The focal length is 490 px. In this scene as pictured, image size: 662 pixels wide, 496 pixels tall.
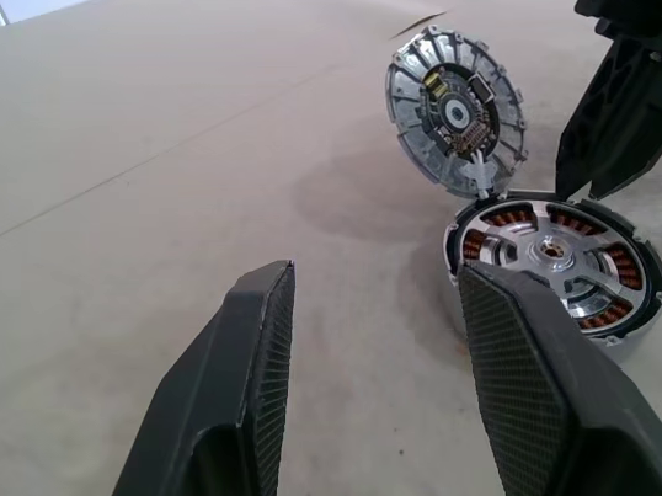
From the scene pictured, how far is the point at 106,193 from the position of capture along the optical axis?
0.290 m

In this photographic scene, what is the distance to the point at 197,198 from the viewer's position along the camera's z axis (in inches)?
11.07

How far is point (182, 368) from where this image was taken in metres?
0.069

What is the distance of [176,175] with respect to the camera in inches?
11.79

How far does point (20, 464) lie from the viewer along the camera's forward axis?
0.174 metres

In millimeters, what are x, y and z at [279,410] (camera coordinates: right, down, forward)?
(-8, 26, 79)

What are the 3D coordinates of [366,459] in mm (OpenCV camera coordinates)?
(12, 71, 164)

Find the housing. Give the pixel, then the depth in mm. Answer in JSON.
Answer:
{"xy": [554, 261], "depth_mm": 199}

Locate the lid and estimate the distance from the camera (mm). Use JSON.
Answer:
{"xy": [458, 115], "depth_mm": 225}

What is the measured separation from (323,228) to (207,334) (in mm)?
181

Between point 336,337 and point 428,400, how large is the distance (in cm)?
4.6

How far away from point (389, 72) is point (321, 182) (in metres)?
0.082

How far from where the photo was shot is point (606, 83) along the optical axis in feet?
0.675

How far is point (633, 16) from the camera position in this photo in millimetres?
185

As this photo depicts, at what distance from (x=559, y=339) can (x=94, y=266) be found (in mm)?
234

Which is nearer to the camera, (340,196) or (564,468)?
(564,468)

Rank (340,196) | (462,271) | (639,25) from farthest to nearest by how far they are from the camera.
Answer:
1. (340,196)
2. (639,25)
3. (462,271)

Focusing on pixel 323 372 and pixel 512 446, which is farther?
pixel 323 372

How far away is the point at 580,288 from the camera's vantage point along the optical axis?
0.191 m
